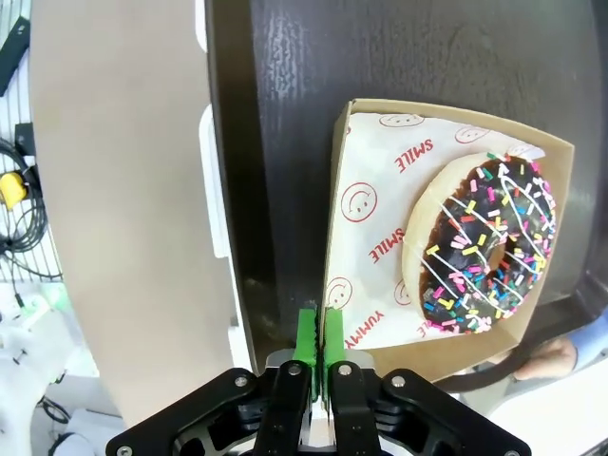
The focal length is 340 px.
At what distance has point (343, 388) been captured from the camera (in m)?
0.092

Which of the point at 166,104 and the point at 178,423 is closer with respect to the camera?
the point at 178,423

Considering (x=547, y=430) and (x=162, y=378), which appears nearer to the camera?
(x=162, y=378)

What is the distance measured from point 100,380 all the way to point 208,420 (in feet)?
6.423

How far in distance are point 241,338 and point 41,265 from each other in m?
0.463

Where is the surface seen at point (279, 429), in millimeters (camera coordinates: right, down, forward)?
(-6, 48, 76)

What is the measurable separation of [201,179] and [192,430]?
33.3 cm

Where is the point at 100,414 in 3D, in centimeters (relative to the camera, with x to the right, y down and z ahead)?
(-123.3, 107.2, 161.4)

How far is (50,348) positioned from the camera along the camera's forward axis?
499mm

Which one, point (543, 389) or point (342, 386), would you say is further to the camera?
point (543, 389)

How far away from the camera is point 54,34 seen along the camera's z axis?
292mm

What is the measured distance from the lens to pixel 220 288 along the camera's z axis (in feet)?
1.399

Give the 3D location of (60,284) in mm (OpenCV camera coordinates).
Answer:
(-478, 94, 549)

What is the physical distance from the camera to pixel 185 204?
386 millimetres

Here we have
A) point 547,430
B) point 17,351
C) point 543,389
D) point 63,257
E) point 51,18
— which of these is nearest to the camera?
point 51,18

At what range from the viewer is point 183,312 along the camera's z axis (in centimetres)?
43.4

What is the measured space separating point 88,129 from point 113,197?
9.0cm

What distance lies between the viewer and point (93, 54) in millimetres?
312

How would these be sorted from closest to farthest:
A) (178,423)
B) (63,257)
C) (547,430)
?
(178,423), (63,257), (547,430)

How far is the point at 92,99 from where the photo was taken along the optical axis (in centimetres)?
33.0

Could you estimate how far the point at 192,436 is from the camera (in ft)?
0.255

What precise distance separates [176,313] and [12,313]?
0.453 m

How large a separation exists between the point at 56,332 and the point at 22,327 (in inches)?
2.93
